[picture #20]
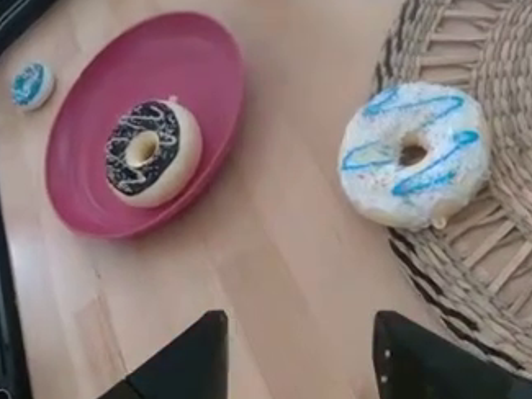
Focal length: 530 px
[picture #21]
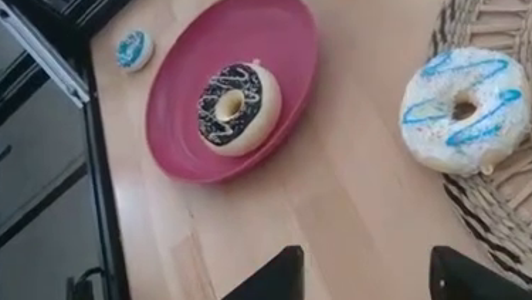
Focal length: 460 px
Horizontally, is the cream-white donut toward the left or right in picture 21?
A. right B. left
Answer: A.
